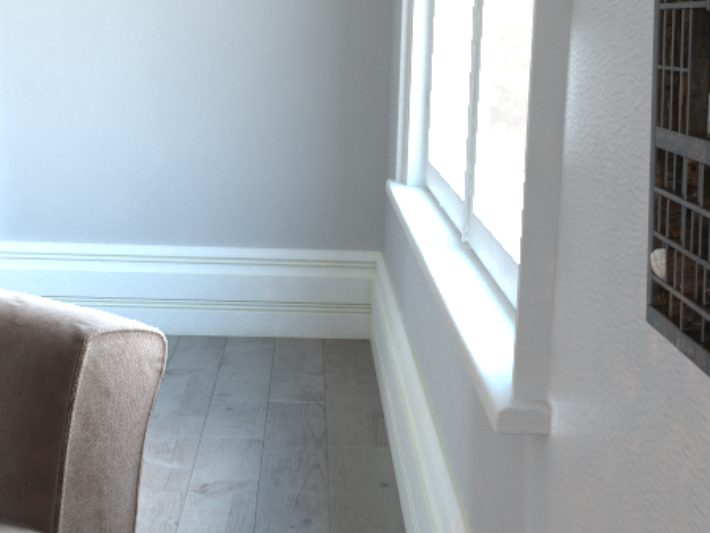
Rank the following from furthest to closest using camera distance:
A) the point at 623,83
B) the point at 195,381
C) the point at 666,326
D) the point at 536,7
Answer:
the point at 195,381, the point at 536,7, the point at 623,83, the point at 666,326

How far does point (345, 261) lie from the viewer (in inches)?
221

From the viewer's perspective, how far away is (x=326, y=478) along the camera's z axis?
388 centimetres

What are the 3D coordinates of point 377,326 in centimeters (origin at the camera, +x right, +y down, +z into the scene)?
(8, 22, 510)

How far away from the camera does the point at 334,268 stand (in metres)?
5.63

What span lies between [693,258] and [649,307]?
0.13 meters

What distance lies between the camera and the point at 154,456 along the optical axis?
4039 mm

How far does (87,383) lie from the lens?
2031 millimetres

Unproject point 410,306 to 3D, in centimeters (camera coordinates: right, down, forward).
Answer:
(16, 12, 410)

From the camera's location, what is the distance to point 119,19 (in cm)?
546

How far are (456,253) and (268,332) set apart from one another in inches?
110

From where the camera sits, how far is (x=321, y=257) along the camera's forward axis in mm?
5619

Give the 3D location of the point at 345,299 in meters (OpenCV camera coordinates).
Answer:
(-0.04, 0.13, 5.63)

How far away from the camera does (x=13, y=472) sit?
6.72ft

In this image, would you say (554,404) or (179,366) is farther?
(179,366)

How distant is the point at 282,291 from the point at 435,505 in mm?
2790

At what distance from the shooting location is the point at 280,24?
216 inches

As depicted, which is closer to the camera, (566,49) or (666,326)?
(666,326)

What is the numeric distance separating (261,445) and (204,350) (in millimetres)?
1256

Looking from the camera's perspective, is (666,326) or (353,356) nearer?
(666,326)

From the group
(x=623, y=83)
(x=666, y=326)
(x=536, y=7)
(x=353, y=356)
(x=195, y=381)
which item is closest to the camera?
(x=666, y=326)

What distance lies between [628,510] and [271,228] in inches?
172

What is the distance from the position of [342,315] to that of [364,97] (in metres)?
0.87
